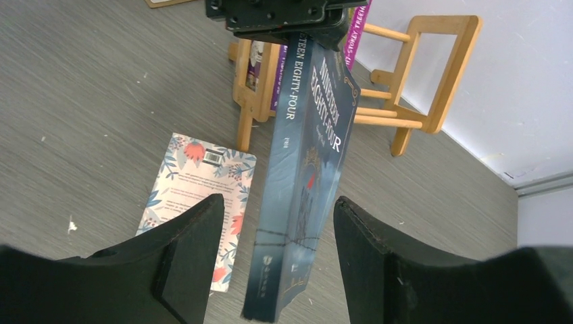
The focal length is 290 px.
Along the camera's viewing axis, the spot at pixel x=37, y=268 is 4.2cm out.
When the spot at pixel x=542, y=138 and the spot at pixel x=271, y=21 are compared by distance to the camera, the closer is the spot at pixel x=271, y=21.
In this image, the depth of the spot at pixel x=251, y=77 is roughly 46.5cm.
The spot at pixel x=111, y=20 sits 46.9cm from the camera.
From the spot at pixel x=251, y=77 to the spot at pixel x=111, y=20 it is 24.8cm.
The distance between the lens and the spot at pixel x=479, y=88 is 64.5cm.
The picture puts the spot at pixel x=147, y=157 at a depth of 41.8cm.
